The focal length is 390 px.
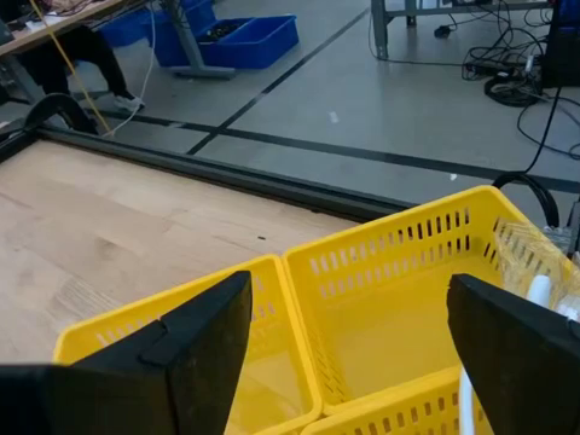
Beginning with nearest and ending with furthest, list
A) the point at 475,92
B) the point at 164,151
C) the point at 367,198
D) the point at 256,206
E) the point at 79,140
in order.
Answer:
the point at 367,198 → the point at 256,206 → the point at 164,151 → the point at 79,140 → the point at 475,92

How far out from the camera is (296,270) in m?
0.271

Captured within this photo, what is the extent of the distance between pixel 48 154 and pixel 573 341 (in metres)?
0.729

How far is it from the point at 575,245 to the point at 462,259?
0.239 ft

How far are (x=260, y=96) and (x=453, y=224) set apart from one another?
2556mm

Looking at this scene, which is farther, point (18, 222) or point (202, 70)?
point (202, 70)

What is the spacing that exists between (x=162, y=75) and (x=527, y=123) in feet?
9.583

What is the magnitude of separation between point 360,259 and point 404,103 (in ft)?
6.777

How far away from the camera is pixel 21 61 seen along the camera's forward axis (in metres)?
2.236

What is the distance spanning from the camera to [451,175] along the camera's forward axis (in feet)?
5.275

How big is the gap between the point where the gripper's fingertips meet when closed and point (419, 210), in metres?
0.174

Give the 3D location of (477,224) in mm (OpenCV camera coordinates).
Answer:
(135, 5, 273)

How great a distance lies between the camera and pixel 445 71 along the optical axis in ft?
7.512

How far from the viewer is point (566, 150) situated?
1543mm

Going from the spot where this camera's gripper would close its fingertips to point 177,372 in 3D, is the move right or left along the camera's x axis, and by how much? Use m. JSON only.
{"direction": "left", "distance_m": 0.034}

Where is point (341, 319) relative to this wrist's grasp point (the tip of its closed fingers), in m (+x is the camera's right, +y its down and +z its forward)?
(0.022, 0.055, 0.174)

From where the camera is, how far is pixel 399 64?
2.513m

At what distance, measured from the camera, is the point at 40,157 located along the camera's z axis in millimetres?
634

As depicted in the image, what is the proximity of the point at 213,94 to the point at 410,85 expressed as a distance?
141.3cm

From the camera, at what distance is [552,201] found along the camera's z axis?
1074mm

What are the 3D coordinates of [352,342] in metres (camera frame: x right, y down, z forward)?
(0.043, 0.086, 0.268)

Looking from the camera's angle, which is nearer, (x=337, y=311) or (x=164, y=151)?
(x=337, y=311)

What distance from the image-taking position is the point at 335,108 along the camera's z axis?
2.289 m

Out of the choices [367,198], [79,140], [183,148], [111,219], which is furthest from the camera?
[183,148]

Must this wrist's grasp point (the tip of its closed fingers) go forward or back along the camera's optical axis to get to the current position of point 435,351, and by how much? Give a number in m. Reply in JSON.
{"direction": "forward", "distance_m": 0.140}

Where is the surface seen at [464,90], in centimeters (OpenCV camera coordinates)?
(95.8, -69.9, 208.7)

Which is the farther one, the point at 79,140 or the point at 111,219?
the point at 79,140
